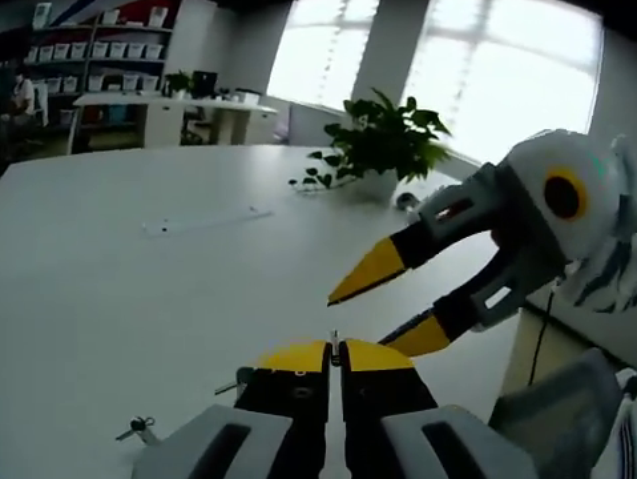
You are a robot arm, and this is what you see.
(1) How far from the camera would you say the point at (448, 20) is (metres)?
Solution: 1.851 metres
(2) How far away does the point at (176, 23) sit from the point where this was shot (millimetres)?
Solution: 3289 millimetres
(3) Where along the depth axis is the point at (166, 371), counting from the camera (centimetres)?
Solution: 25.1 centimetres
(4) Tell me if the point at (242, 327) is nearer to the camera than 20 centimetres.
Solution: no
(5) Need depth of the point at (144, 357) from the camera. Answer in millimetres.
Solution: 255 millimetres
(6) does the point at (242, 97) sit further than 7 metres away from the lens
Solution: no
